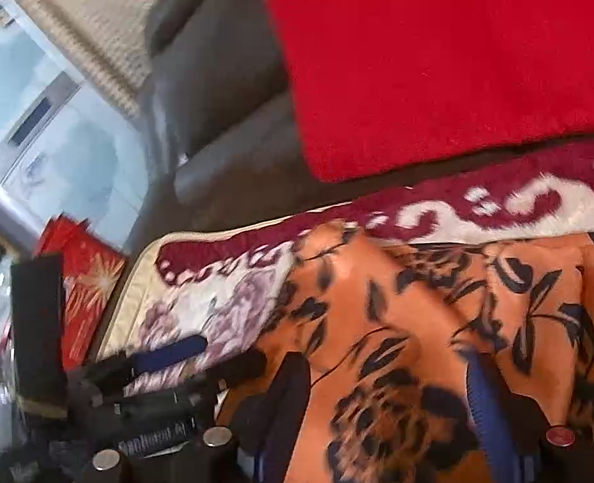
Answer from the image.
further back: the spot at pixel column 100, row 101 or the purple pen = purple pen not found
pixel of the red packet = column 83, row 279
